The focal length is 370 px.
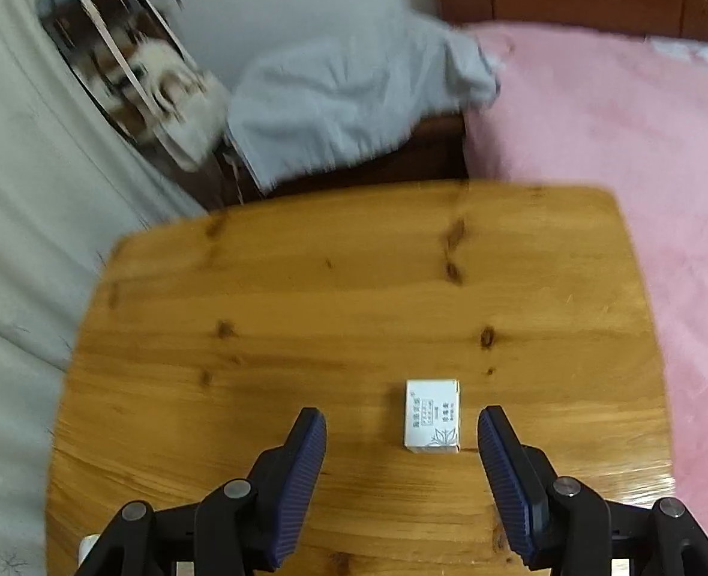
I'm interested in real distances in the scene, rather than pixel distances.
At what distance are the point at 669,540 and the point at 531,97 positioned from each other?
2.242 feet

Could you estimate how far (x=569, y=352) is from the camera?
0.722ft

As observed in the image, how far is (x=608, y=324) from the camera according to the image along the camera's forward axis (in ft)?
0.725

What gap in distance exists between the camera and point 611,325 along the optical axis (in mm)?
220

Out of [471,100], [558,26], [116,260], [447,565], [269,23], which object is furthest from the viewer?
[269,23]

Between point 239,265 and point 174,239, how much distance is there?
0.124 meters

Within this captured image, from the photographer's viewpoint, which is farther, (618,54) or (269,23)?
(269,23)

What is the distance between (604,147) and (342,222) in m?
0.439

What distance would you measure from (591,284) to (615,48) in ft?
2.744

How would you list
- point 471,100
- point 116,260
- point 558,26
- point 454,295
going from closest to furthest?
point 454,295, point 116,260, point 471,100, point 558,26

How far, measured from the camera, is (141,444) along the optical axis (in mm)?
274

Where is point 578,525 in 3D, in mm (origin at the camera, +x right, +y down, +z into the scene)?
(44, 48, 53)

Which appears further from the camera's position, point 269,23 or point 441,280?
point 269,23

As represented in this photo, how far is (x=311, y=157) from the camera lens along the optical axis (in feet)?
2.262

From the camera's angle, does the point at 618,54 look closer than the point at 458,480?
No

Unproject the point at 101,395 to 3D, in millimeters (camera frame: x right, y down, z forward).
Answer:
(-274, 104, 316)

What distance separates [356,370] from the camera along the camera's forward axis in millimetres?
257

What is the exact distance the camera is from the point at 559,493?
0.064 metres

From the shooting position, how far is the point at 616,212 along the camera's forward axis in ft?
0.879

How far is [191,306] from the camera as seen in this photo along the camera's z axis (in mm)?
335

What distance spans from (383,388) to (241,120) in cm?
61.9

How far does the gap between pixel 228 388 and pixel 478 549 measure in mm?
217

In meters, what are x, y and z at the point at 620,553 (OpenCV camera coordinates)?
(0.058, 0.059, 0.050)
